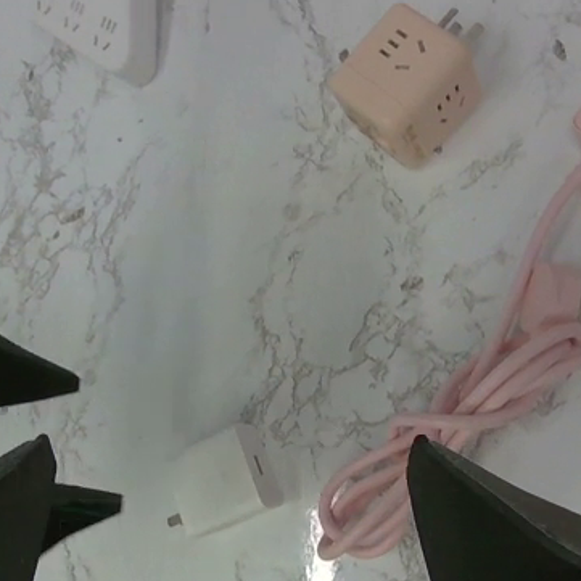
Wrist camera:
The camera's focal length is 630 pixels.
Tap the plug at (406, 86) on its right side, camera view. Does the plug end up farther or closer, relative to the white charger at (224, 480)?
closer
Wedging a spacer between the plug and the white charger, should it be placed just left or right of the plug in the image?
left
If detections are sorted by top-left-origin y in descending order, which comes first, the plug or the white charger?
the white charger
